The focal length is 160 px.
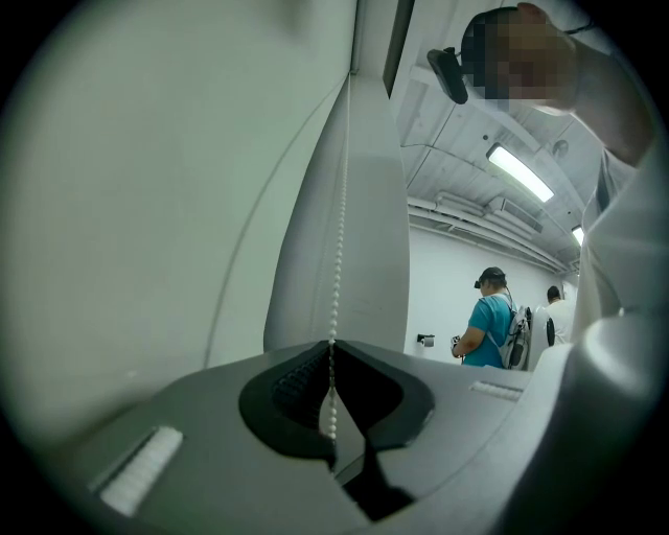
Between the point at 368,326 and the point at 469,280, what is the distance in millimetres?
2869

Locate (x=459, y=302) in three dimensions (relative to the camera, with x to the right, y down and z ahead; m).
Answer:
(1.938, 0.567, 1.993)

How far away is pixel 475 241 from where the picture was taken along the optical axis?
7.200 feet

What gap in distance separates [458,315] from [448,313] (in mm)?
186

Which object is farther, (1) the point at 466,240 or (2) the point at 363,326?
(1) the point at 466,240

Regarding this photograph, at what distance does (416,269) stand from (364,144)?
2.146 m

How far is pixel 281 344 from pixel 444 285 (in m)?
2.560

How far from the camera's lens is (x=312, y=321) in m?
0.229

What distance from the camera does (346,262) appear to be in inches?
10.07

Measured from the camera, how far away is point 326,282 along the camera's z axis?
0.246 m

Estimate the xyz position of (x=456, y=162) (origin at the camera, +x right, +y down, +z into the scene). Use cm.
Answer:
(146.2, -121.8, 137.6)

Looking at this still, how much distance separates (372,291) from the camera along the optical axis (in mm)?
243

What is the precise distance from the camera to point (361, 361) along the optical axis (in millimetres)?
76

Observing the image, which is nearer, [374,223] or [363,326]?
[363,326]

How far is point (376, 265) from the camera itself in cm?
25.5

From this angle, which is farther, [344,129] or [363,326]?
[344,129]

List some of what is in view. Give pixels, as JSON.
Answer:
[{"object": "bead chain", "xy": [341, 228]}]

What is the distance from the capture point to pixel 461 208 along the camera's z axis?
5.926 ft
